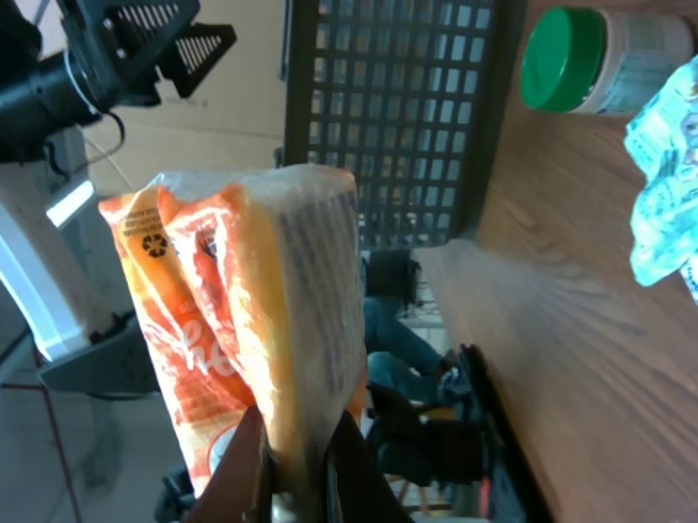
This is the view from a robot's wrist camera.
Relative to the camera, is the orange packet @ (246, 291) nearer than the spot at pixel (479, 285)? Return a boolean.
true

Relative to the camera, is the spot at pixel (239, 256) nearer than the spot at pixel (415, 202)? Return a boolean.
true

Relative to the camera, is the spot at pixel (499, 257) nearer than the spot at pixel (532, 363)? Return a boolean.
false

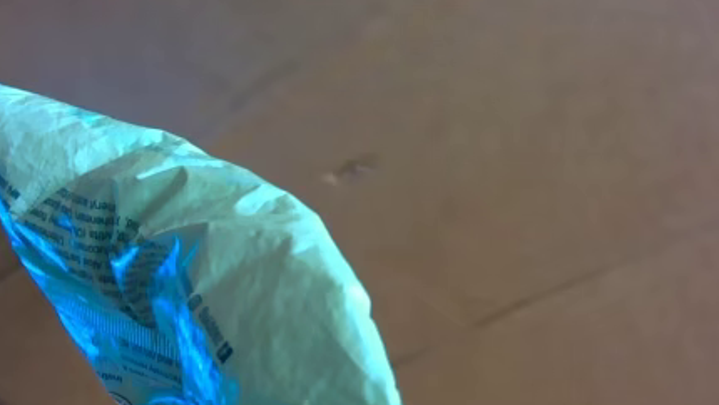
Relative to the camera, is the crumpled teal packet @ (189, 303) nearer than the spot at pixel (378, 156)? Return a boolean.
true

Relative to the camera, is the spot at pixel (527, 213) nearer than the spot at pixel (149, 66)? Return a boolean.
false

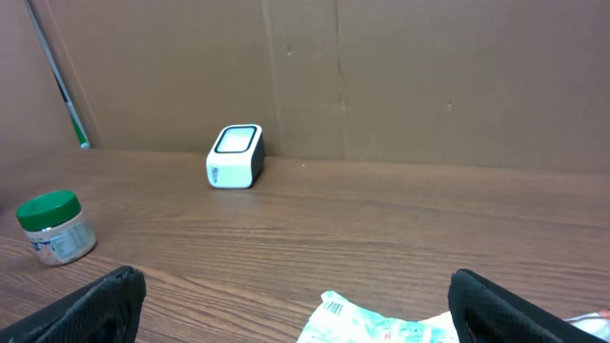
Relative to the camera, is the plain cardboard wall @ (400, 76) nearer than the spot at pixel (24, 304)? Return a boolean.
false

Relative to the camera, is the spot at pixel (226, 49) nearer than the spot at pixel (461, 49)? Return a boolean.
false

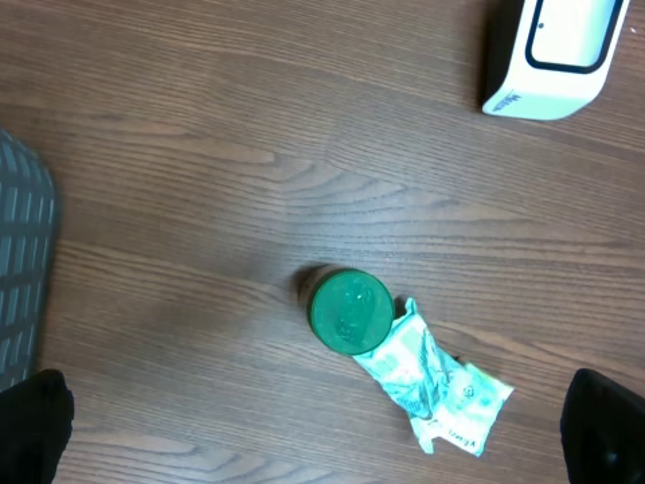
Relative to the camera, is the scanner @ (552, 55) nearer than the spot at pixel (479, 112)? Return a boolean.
true

